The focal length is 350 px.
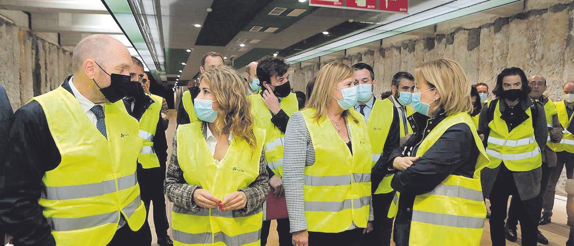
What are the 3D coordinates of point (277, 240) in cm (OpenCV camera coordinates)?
(-9, 121, 362)

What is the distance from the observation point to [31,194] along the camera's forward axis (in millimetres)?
1314

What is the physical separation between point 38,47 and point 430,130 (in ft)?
33.4

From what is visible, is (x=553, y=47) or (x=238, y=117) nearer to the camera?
(x=238, y=117)

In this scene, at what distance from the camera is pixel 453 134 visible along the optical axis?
68.1 inches

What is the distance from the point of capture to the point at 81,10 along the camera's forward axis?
676 centimetres

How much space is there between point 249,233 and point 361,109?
1527 millimetres

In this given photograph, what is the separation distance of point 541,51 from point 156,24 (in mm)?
7494

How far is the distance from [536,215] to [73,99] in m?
3.46

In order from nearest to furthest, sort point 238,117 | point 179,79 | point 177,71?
point 238,117
point 177,71
point 179,79

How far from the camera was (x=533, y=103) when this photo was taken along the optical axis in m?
3.05

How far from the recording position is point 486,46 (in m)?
6.68

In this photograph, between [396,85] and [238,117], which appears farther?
[396,85]

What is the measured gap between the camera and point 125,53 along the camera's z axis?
5.33 feet

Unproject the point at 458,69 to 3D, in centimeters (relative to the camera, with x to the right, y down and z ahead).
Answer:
(92, -28, 188)

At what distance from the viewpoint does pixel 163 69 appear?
741 inches

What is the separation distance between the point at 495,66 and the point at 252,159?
627 centimetres

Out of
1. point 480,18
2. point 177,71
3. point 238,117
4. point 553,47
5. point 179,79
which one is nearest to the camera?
point 238,117

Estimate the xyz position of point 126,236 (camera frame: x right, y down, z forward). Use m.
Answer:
(-0.76, 0.54, 1.67)

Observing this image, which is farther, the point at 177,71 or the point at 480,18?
the point at 177,71

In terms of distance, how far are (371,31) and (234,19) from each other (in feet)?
10.8

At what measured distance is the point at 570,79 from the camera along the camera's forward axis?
5172mm

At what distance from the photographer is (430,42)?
8.16 m
